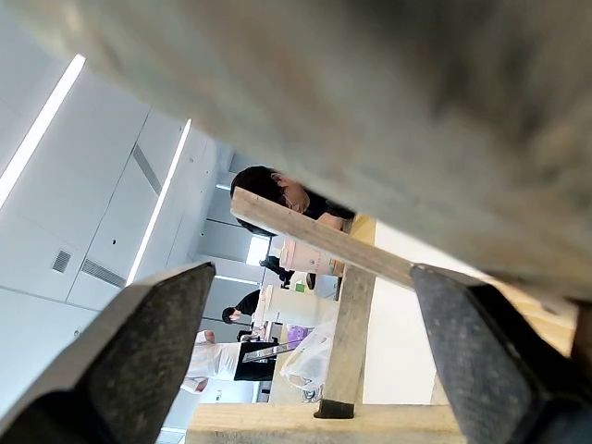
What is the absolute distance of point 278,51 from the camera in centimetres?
5.3

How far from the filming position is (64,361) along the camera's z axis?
1.92 inches

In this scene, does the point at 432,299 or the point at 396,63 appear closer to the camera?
the point at 396,63

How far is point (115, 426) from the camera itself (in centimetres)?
5.1

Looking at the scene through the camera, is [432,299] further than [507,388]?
Yes

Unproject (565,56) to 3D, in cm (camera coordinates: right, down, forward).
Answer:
(3.8, -2.7, 4.0)

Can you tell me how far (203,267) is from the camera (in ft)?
0.296

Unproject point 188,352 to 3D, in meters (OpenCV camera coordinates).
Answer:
(-0.032, 0.030, 0.077)

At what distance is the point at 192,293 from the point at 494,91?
0.083 meters

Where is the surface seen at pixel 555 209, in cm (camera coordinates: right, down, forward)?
(5.3, -0.7, 5.9)

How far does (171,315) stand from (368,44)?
7.2cm

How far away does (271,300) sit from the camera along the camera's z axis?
2.049 feet

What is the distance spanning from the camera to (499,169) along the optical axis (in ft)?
0.183

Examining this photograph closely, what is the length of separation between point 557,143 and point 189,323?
0.299 feet

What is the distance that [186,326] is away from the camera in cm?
7.8

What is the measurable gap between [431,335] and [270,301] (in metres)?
0.560

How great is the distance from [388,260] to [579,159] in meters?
0.085

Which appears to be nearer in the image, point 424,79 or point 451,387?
point 424,79

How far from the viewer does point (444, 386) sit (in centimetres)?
7.8

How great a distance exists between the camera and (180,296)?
0.246 feet
